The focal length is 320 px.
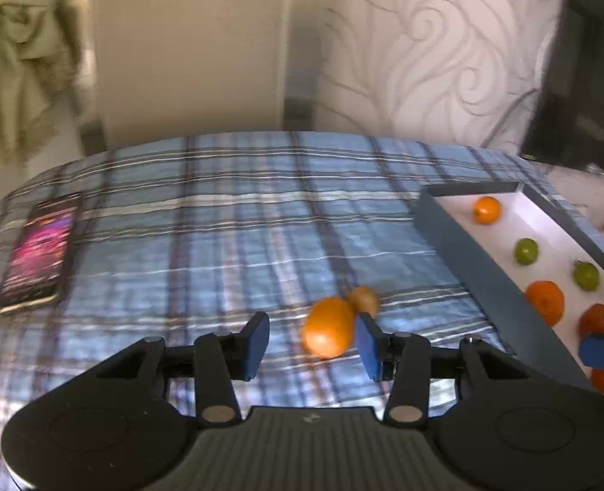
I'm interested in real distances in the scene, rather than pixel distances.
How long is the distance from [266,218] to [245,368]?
0.664ft

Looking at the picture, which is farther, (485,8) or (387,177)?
(485,8)

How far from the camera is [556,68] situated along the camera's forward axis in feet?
1.307

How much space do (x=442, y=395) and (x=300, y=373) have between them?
90mm

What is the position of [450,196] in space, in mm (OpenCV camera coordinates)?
(151, -51, 296)

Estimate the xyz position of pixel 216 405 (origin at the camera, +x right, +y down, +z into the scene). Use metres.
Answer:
(-0.019, 0.036, 0.063)

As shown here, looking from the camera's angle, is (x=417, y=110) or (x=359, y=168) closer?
(x=359, y=168)

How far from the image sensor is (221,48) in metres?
0.378

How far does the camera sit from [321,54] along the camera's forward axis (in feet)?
1.475

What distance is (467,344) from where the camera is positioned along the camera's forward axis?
0.089 meters

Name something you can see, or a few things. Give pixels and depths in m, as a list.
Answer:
- kiwi (363, 301): 0.201 m
- orange (329, 326): 0.177 m

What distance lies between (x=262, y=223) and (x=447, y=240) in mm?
164

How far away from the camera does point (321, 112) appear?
1.707ft

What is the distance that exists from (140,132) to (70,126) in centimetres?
12.7

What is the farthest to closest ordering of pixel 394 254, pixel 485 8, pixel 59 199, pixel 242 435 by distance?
pixel 485 8 > pixel 59 199 > pixel 394 254 > pixel 242 435

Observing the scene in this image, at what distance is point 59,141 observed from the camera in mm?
388

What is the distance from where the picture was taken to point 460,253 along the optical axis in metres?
0.236

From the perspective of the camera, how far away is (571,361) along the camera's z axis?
133 millimetres
